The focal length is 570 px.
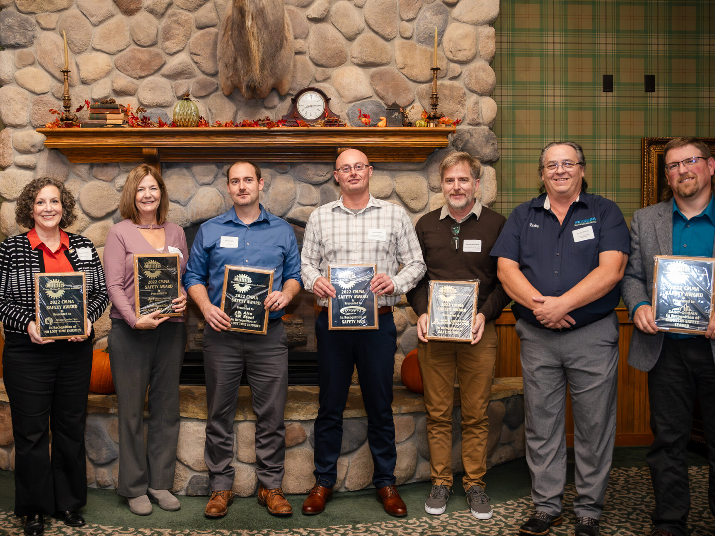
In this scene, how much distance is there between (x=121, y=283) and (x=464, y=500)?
6.70 ft

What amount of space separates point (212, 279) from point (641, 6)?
12.4 feet

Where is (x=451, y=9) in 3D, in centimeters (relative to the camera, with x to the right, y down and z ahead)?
(63, -175, 392)

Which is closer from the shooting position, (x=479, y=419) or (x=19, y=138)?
(x=479, y=419)

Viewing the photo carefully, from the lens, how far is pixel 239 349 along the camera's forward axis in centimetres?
276

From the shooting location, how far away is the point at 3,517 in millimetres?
2625

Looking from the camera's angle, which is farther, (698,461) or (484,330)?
(698,461)

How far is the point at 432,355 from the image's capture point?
2876 millimetres

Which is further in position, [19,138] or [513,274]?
[19,138]

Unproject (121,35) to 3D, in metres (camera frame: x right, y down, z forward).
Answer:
(-1.59, -1.57, 3.66)

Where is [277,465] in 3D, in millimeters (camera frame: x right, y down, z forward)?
(-406, 994, 2841)

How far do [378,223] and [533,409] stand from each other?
1.12 meters

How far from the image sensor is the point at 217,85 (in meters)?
3.74

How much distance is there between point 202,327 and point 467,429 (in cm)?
150

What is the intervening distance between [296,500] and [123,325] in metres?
1.28

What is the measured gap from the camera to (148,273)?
2536 mm

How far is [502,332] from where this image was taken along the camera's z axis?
13.9ft

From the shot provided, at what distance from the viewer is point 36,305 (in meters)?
2.34

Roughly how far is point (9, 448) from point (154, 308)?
1.55 metres

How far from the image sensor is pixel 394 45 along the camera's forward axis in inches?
153

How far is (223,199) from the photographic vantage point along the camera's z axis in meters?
3.74
